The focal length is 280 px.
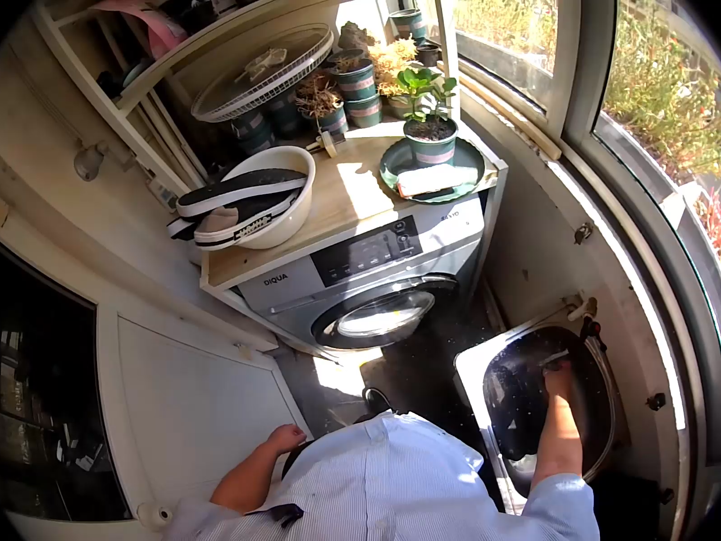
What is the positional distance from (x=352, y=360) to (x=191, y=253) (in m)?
0.899

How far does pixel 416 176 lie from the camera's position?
48.6 cm

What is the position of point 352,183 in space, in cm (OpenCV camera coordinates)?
(-1.6, -18.0, 55.8)

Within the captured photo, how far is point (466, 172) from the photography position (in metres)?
0.490

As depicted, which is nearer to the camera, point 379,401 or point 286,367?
point 379,401

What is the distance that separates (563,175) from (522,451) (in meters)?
0.648

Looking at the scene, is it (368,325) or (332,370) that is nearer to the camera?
(368,325)

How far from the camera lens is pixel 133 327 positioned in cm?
59.6

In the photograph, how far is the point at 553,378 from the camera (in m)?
0.486

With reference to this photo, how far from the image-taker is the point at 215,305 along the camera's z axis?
1.026 m

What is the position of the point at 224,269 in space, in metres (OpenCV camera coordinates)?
(-0.287, -0.004, 0.538)

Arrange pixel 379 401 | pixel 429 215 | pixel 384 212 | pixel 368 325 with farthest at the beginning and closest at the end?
pixel 379 401 → pixel 368 325 → pixel 429 215 → pixel 384 212

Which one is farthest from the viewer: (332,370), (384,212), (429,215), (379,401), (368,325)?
(332,370)

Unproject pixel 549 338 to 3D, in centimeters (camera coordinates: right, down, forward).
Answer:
(48.3, 17.0, 57.4)

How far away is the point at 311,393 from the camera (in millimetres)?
1334

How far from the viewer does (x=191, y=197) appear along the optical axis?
0.390 metres

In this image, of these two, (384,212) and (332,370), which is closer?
(384,212)

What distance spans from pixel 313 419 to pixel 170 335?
2.714ft

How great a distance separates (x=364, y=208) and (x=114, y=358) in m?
0.700

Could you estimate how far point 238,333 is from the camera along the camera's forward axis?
44.95 inches

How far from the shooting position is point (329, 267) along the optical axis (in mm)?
607

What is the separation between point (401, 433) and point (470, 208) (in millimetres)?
478

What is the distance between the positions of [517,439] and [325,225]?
2.268ft
